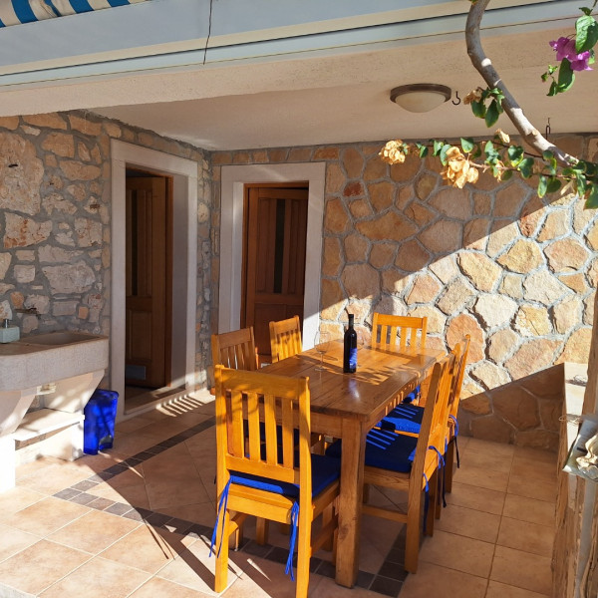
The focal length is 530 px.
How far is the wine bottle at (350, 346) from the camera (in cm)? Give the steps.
Edge pixels: (350, 313), (350, 373)
True size ≈ 32.3 cm
Size in pixels = 373 - 313 = 60 px
Distance from the camera = focal length * true size / size in pixels = 530 * 32.3 / 60 = 285.3 cm
